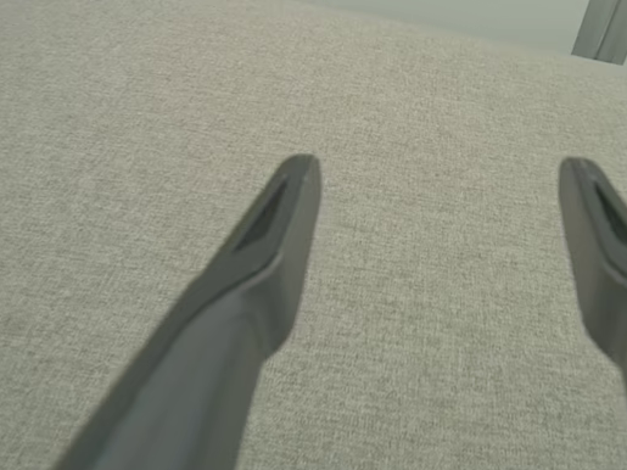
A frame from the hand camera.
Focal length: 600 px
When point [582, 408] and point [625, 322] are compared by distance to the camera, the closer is point [625, 322].
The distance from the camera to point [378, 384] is 21.9 cm.
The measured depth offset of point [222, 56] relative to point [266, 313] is 28.9 cm.
